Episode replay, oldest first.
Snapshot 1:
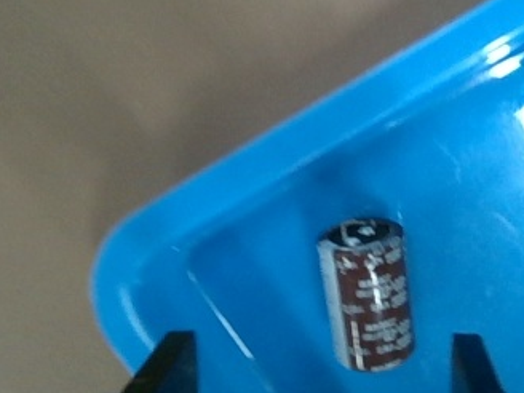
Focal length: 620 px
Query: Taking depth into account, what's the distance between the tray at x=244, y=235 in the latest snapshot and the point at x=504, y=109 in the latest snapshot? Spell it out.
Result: One hundred three millimetres
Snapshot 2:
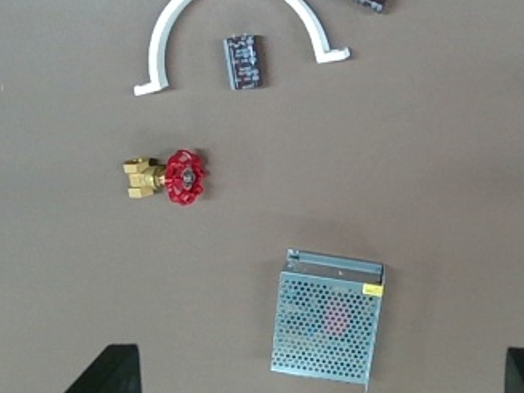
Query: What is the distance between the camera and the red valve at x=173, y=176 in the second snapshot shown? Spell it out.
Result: Five hundred ninety-three millimetres
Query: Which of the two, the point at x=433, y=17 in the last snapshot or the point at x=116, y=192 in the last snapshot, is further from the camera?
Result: The point at x=116, y=192 in the last snapshot
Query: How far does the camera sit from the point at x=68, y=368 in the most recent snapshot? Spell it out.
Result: Seven hundred twenty-nine millimetres
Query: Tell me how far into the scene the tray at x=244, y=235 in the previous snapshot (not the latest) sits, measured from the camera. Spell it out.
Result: Two hundred thirty-three millimetres
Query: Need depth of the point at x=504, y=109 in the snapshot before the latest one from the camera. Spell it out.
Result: Two hundred three millimetres
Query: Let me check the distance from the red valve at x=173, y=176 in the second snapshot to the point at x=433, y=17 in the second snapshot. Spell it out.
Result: Two hundred eighty millimetres
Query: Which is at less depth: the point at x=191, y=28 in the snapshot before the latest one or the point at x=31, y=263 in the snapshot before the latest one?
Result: The point at x=191, y=28 in the snapshot before the latest one
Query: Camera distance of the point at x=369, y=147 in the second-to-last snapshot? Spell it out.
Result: Two hundred fifteen millimetres
